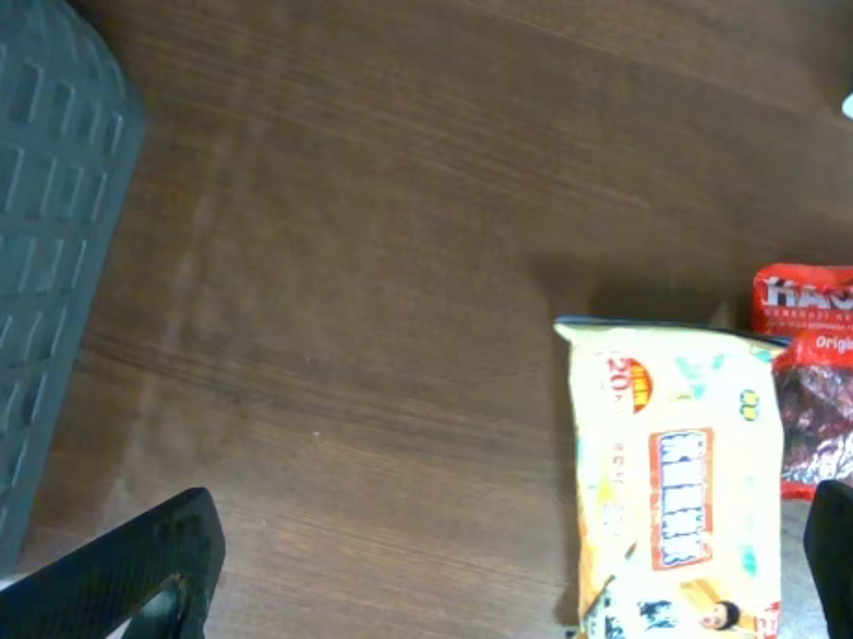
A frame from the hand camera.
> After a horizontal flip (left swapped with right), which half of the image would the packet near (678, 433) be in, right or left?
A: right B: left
B: left
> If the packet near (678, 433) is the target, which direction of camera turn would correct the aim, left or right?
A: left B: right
B: right
